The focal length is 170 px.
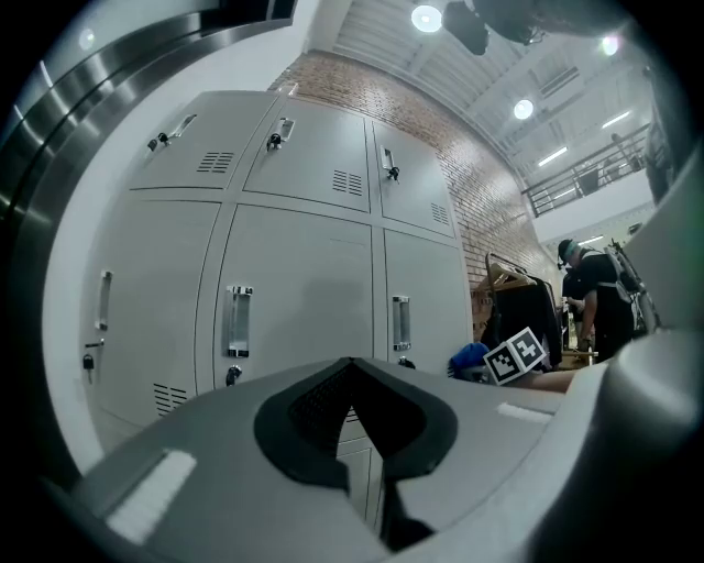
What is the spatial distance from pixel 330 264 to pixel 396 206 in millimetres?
234

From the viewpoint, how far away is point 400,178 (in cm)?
41.8

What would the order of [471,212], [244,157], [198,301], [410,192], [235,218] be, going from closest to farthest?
[198,301]
[235,218]
[244,157]
[410,192]
[471,212]

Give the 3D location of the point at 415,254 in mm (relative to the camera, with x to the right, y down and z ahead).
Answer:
(146, -60, 367)

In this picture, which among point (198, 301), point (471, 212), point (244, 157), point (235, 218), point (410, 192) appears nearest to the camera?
point (198, 301)

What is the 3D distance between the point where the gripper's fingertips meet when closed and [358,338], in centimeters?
17.3

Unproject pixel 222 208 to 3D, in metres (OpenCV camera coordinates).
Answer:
(-0.228, -0.128, 0.237)

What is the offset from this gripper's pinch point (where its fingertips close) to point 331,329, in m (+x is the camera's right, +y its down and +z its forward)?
(-0.041, 0.026, 0.154)

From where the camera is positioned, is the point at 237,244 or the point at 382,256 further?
the point at 382,256

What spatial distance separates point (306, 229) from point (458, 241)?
445mm

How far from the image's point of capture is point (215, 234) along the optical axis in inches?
8.86

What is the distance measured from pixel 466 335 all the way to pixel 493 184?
417.4 cm

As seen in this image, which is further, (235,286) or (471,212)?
(471,212)

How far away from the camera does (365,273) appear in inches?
12.15

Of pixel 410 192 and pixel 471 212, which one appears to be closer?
pixel 410 192

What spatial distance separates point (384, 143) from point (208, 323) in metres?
0.644

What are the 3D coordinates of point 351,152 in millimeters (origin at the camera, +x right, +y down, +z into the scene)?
(-1, -340, 375)

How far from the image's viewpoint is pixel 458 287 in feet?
1.329

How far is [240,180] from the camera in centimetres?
25.6

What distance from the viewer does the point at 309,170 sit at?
316 millimetres

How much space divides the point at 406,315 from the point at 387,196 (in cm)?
28.5

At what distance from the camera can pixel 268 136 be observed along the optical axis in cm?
29.7

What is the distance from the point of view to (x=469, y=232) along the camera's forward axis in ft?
5.484

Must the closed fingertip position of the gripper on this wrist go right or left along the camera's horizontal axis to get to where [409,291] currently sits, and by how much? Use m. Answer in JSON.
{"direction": "right", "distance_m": 0.113}

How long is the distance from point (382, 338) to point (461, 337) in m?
0.242

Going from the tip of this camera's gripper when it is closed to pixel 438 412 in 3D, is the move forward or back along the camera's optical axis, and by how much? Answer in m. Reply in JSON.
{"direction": "back", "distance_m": 0.062}

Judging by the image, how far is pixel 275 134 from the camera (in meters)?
0.267
